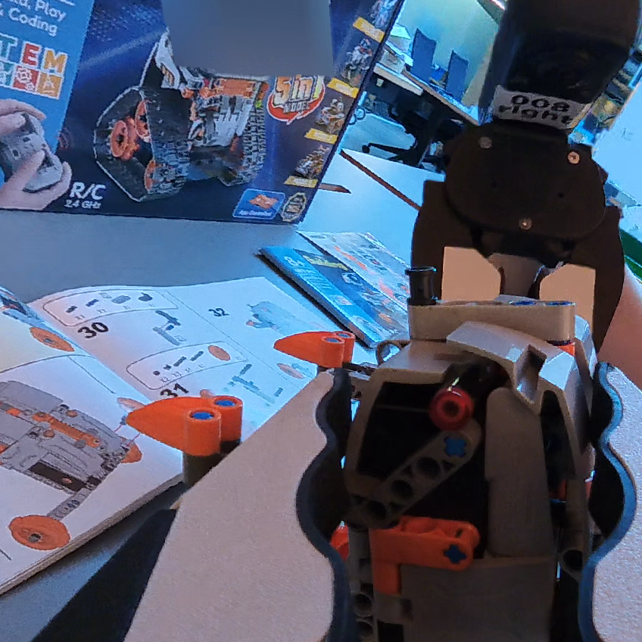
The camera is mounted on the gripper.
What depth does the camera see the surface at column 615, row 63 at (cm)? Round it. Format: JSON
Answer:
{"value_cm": 21}
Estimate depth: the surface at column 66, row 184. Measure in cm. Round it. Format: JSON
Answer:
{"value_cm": 42}
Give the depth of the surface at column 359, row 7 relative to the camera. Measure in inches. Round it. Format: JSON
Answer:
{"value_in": 20}
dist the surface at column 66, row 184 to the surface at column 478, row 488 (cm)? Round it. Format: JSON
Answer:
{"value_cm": 37}
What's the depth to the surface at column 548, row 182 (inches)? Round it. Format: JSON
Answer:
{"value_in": 11}
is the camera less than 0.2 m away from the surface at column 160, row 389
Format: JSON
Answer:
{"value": false}
